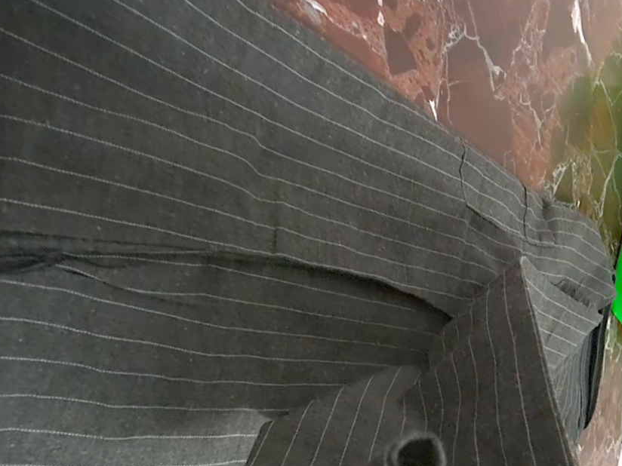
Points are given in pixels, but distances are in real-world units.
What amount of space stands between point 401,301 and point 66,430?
17.7cm

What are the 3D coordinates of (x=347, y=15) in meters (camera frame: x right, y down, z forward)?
(0.022, -0.105, 0.280)

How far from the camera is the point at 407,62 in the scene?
1.026ft

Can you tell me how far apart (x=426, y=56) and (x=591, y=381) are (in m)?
0.400

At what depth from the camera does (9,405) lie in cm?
18.1

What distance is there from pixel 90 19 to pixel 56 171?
0.047 meters

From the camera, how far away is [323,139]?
0.266 meters

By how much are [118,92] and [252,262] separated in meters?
0.078

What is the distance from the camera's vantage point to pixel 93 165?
0.189 m

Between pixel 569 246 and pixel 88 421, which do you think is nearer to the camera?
pixel 88 421

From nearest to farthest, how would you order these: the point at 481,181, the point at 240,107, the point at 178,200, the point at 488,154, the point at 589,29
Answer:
the point at 178,200
the point at 240,107
the point at 481,181
the point at 488,154
the point at 589,29

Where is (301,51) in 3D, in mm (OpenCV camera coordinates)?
(-1, -76, 247)

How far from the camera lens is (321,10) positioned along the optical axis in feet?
0.887

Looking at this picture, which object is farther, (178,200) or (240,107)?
(240,107)

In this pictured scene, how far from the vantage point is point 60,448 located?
0.641ft

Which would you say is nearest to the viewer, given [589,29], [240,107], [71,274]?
[71,274]

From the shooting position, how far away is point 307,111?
0.258 metres

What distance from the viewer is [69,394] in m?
0.195

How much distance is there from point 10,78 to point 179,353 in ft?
0.340

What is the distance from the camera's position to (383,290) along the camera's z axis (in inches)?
11.33

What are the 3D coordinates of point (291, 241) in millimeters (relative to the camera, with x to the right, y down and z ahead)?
(-7, 5, 243)

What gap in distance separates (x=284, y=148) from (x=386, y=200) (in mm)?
70

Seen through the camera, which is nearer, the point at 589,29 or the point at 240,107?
the point at 240,107
